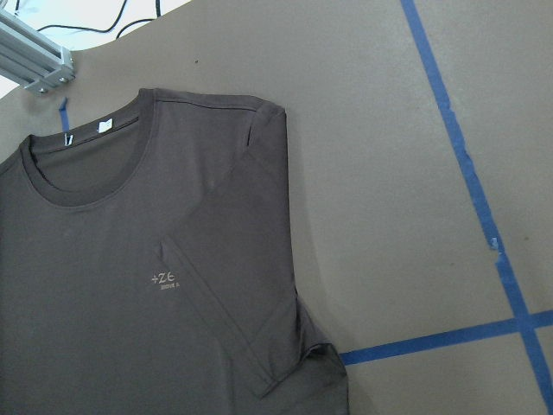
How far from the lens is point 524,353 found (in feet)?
0.929

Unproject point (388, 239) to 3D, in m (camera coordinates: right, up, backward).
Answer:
(0.091, -0.028, -0.330)

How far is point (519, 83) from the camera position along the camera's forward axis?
0.318 m

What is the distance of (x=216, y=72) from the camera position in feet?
1.382

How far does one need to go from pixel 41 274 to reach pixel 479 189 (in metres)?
0.457

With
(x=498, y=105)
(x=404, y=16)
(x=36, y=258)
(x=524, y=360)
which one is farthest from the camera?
(x=36, y=258)

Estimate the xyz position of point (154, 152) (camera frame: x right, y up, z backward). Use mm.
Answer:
(-132, 57, -428)

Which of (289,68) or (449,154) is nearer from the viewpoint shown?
(449,154)

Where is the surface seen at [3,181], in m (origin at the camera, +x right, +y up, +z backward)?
(-0.344, 0.030, -0.501)

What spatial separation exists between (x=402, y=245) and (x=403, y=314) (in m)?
0.054

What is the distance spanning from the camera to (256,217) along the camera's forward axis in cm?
36.9

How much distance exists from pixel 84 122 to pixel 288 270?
31.0 centimetres

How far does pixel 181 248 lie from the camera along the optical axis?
39.2cm

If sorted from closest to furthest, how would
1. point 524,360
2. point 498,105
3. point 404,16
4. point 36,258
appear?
1. point 524,360
2. point 498,105
3. point 404,16
4. point 36,258

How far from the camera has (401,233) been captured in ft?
1.073

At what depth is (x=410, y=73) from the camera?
0.350 meters

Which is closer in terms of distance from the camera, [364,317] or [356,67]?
[364,317]

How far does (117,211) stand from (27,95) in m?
0.227

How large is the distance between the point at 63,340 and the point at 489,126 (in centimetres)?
45.8

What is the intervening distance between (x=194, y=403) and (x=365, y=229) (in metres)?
0.217

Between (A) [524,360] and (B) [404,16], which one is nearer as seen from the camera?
(A) [524,360]

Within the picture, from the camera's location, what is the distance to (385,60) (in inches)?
14.17

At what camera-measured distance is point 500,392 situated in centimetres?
28.3
